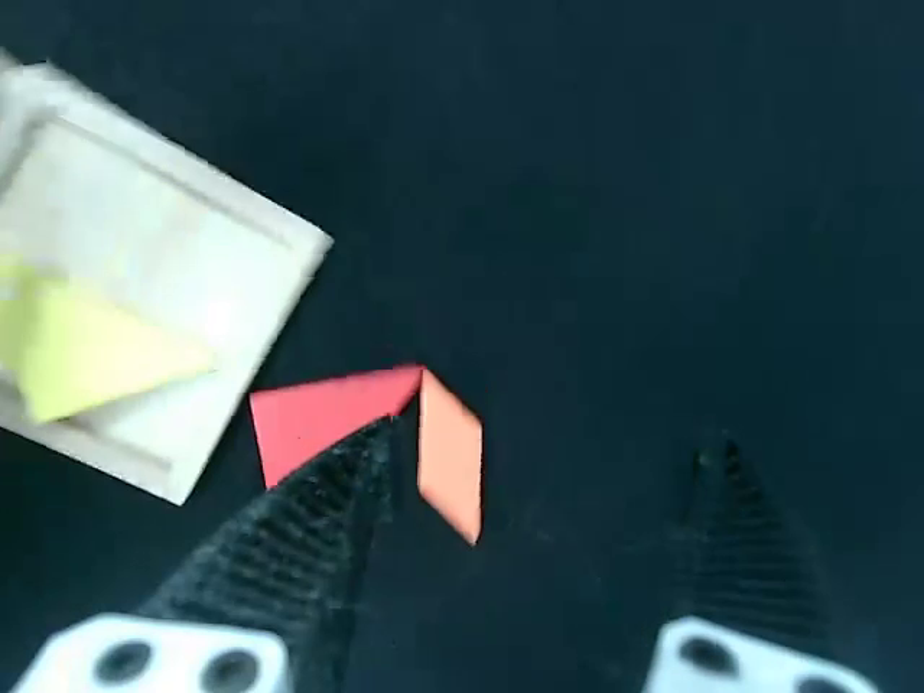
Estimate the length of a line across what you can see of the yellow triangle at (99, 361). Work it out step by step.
Real span: about 4.3 cm
Edges: (75, 413), (124, 311)
Apparent span = sqrt((124 - 75)^2 + (413 - 311)^2) = 113 px
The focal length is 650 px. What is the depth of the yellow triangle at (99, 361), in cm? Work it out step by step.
Depth = focal length * real span / apparent span = 650 * 4.3 / 113 = 24.7 cm
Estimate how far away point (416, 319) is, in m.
0.27
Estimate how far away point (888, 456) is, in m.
0.31
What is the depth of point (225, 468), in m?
0.26
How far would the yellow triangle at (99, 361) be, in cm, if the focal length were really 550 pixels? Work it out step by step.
Depth = focal length * real span / apparent span = 550 * 4.3 / 113 = 20.9 cm
